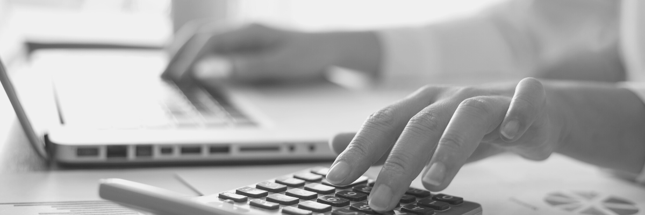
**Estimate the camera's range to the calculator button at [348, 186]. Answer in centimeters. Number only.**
48.7

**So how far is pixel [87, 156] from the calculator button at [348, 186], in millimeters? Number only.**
194

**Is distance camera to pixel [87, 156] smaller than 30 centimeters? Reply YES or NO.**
NO

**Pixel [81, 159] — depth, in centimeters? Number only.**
54.8

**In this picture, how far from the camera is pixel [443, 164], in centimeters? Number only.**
44.1

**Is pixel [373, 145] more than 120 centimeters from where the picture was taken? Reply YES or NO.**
NO

